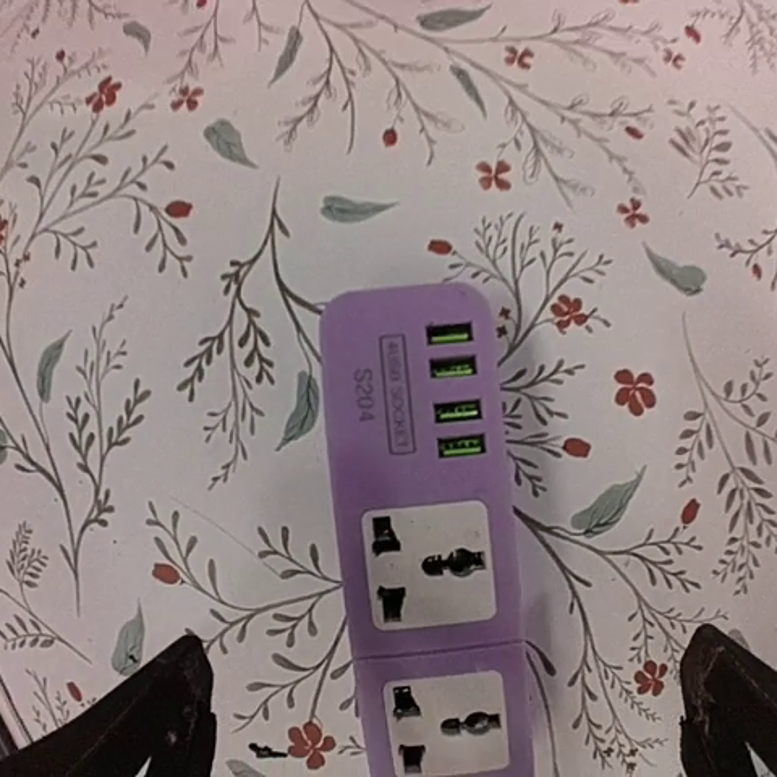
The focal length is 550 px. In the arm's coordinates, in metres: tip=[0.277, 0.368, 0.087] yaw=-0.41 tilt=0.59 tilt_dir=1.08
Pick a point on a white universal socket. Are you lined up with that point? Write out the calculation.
White universal socket: at (431, 530)
Spot straight below the gripper: (435, 607)
Error right in the picture ≈ -0.002 m
Error up in the picture ≈ 0.021 m
Picture right, in the arm's axes = (cos(yaw), sin(yaw)) = (cos(-0.41), sin(-0.41)) = (0.917, -0.399)
Picture up, in the arm's axes = (-sin(yaw), cos(yaw)) = (0.399, 0.917)
Move = error right · picture right + error up · picture up = -0.002 · (0.917, -0.399) + 0.021 · (0.399, 0.917) = (0.007, 0.020) m
Target = tip + move = (0.277, 0.368) + (0.007, 0.020) = (0.284, 0.388) m
Length of the move = √(0.007² + 0.020²) = 0.021 m
Lined up (within 0.02 m)? 0.021 ≥ 0.02, so no
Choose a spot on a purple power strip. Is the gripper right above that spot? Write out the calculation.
Purple power strip: at (410, 355)
Spot straight below the gripper: (435, 607)
Error right in the picture ≈ -0.006 m
Error up in the picture ≈ 0.069 m
Picture right, in the arm's axes = (cos(yaw), sin(yaw)) = (cos(-0.41), sin(-0.41)) = (0.917, -0.399)
Picture up, in the arm's axes = (-sin(yaw), cos(yaw)) = (0.399, 0.917)
Move = error right · picture right + error up · picture up = -0.006 · (0.917, -0.399) + 0.069 · (0.399, 0.917) = (0.022, 0.066) m
Target = tip + move = (0.277, 0.368) + (0.022, 0.066) = (0.299, 0.434) m
Length of the move = √(0.022² + 0.066²) = 0.070 m
Lined up (within 0.02 m)? 0.070 ≥ 0.02, so no
